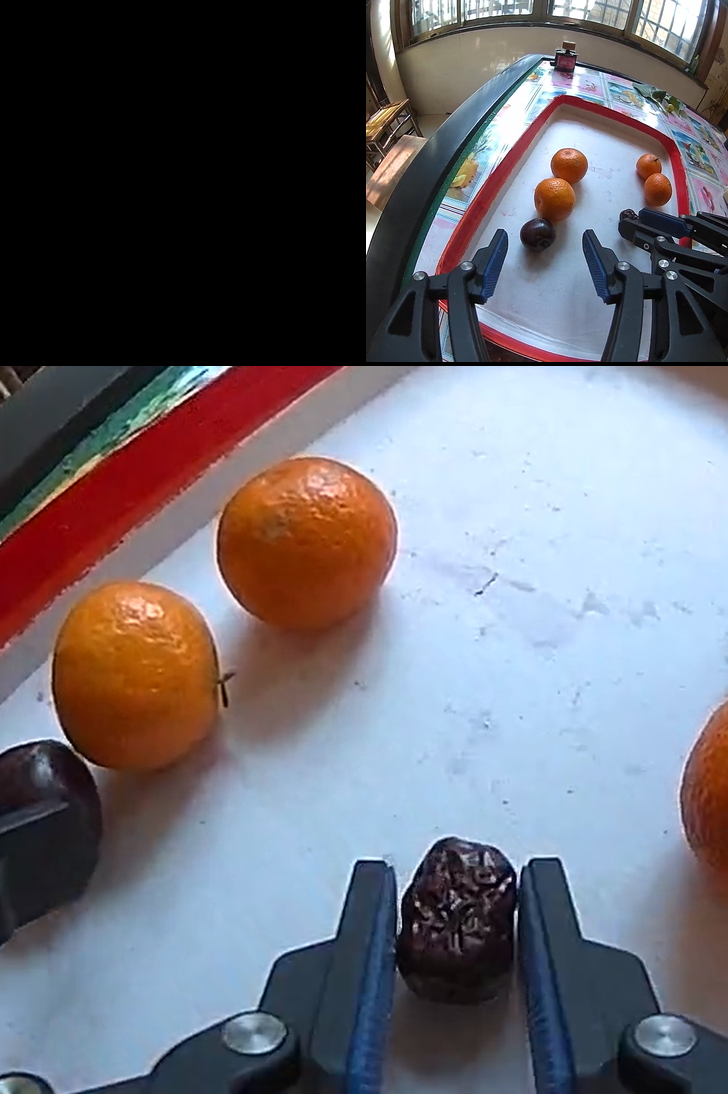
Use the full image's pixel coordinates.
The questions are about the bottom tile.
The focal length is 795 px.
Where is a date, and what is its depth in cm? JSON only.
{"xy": [457, 921], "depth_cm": 10.9}
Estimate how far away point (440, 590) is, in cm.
16.0
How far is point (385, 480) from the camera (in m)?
0.182
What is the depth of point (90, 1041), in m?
0.123
